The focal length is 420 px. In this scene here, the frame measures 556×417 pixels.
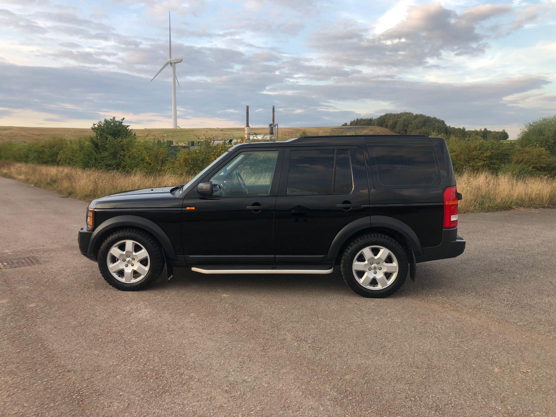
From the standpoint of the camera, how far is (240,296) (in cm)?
495

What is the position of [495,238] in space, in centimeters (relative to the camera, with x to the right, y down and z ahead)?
(426, 59, 830)

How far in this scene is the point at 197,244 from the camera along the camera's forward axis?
5.02m

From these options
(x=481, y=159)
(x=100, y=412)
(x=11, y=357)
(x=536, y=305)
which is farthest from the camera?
(x=481, y=159)

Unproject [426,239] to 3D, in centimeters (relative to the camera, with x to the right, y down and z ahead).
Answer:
(173, 36, 492)

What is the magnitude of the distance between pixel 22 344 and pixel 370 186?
379cm

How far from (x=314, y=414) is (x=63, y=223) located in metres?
9.04

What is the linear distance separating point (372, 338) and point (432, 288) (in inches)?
72.8

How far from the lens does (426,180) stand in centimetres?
491

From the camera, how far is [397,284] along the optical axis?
4.85 meters

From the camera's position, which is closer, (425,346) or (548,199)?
(425,346)

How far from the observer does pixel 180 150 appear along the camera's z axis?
70.0 feet

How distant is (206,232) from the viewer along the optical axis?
500 cm

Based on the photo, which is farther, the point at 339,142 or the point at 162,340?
the point at 339,142

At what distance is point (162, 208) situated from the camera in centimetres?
504

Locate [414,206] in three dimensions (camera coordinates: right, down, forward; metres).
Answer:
(1.56, -0.02, 4.86)

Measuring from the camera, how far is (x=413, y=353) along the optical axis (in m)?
3.52

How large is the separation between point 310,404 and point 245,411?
43cm

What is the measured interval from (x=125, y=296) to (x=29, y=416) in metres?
2.33

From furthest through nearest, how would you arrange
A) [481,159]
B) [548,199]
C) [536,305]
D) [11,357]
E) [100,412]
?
[481,159] → [548,199] → [536,305] → [11,357] → [100,412]

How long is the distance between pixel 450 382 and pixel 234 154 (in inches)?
131

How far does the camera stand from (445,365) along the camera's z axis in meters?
3.32

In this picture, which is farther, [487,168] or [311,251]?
[487,168]
